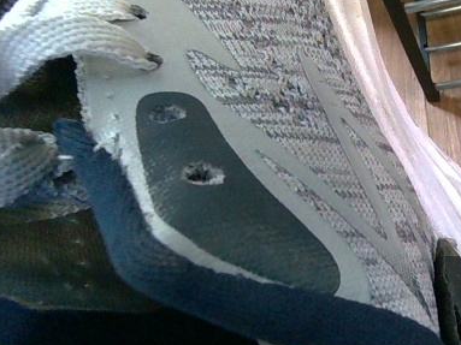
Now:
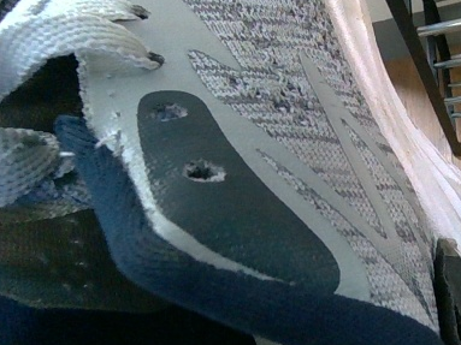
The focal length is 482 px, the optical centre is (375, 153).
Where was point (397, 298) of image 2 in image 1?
on the gripper
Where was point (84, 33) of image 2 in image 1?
moved
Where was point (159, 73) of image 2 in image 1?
moved
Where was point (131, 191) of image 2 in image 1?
on the gripper
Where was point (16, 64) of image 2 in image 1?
moved
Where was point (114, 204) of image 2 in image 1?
on the gripper
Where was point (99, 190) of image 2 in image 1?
on the gripper
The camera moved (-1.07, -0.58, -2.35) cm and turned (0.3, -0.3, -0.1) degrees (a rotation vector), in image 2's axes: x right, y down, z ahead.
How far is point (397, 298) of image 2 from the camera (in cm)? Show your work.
In image 1: it moves with the camera, so can't triangulate
Depth by eye ~ 6.9 cm
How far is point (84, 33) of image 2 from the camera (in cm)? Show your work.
In image 1: it moved, so can't triangulate
Depth by eye ~ 7.0 cm
